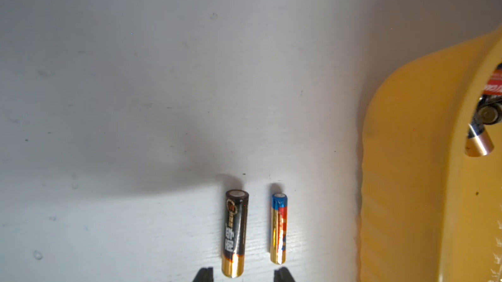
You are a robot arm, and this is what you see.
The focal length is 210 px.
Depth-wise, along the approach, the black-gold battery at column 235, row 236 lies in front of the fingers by 3cm.
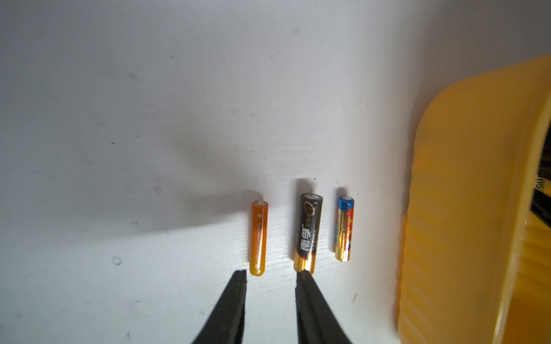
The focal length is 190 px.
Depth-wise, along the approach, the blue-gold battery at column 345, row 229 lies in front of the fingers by 4cm.
